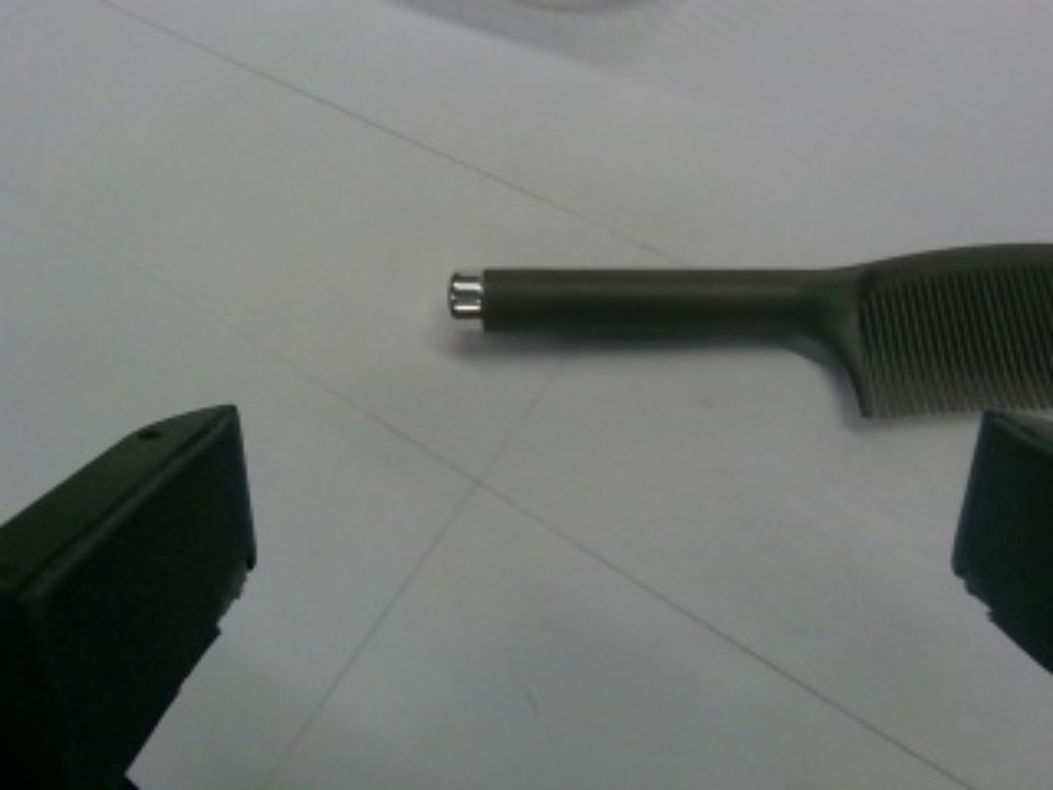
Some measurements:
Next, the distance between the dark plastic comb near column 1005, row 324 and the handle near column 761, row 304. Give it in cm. roughly 6.7 cm
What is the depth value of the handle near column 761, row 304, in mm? It's 199 mm away.
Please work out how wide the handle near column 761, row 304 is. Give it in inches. I'd estimate 0.7 in.
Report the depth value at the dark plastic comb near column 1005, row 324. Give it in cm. Roughly 19.7 cm.
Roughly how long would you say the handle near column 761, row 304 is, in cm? It comes to about 10.6 cm.
